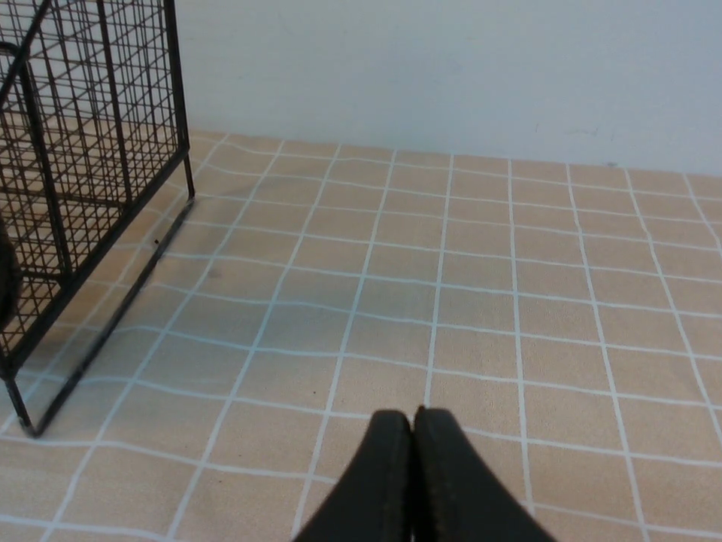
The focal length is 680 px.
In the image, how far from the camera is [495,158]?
0.603 meters

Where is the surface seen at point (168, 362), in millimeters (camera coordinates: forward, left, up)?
(377, 105, -50)

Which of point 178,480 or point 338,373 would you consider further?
point 338,373

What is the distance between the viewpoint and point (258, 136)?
622 millimetres

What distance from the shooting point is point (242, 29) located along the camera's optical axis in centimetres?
57.0

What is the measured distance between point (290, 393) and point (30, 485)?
0.409 feet

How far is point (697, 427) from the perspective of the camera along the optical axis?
0.348m

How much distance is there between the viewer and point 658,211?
0.533 metres

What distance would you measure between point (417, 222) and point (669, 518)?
272mm

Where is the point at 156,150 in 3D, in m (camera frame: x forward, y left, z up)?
(0.561, 0.165, 0.097)

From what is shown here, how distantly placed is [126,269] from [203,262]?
48 mm

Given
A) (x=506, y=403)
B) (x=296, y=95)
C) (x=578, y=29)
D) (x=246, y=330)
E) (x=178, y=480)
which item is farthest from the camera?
(x=296, y=95)

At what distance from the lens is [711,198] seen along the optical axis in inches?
21.75

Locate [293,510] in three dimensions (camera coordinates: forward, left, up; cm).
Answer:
(30.2, 3.0, -10.6)

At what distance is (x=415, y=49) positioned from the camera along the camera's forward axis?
0.561m

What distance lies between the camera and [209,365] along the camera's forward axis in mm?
376

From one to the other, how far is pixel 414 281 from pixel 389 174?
0.152 meters

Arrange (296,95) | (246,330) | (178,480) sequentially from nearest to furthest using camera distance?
1. (178,480)
2. (246,330)
3. (296,95)

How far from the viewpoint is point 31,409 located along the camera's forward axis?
0.346 meters

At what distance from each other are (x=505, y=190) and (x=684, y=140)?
0.538 ft

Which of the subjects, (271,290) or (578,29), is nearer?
(271,290)

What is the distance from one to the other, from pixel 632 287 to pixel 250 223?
0.885 feet

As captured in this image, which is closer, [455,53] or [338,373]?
[338,373]
